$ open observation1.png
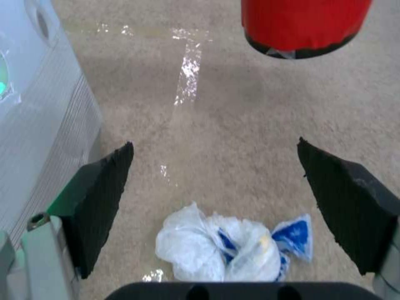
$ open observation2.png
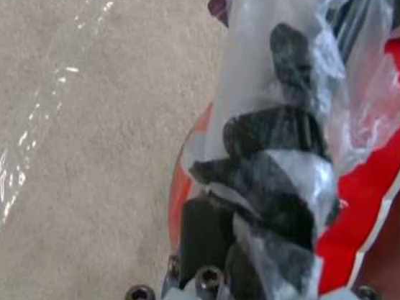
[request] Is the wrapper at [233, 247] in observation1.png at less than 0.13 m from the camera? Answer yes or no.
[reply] No.
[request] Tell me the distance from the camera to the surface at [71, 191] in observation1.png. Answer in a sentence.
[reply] The z-distance from the camera to the surface at [71, 191] in observation1.png is 0.079 m.
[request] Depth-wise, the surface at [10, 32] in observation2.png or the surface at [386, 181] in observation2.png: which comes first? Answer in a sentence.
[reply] Of the surface at [386, 181] in observation2.png and the surface at [10, 32] in observation2.png, the one nearer the lens is the surface at [386, 181] in observation2.png.
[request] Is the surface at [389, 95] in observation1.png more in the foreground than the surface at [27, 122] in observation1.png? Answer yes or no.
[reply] No.
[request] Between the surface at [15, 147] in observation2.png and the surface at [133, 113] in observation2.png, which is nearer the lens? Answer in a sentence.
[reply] Comparing how far the surface at [133, 113] in observation2.png and the surface at [15, 147] in observation2.png are from the camera, the nearer is the surface at [15, 147] in observation2.png.
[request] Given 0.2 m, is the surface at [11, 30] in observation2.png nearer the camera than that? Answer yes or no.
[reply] No.
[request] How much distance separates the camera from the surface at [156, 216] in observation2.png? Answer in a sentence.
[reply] The surface at [156, 216] in observation2.png appears at a camera distance of 0.457 m.
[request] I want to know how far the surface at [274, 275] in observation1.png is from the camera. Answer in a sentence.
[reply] The camera sees the surface at [274, 275] in observation1.png at a depth of 0.220 m.
